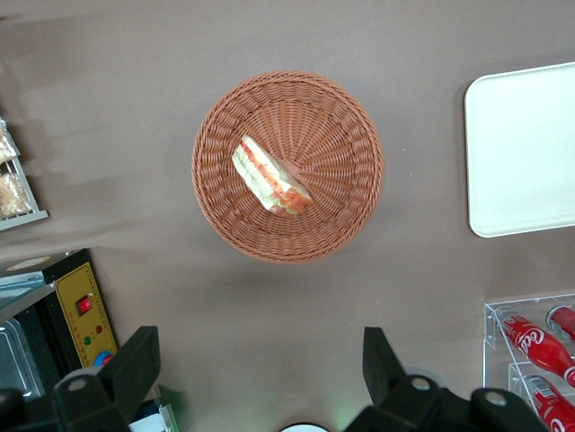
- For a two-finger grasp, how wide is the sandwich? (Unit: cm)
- 5 centimeters.
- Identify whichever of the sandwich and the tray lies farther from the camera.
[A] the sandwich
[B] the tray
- B
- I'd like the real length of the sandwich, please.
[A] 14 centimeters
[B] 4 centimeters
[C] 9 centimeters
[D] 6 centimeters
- A
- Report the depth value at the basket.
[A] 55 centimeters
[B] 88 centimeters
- A
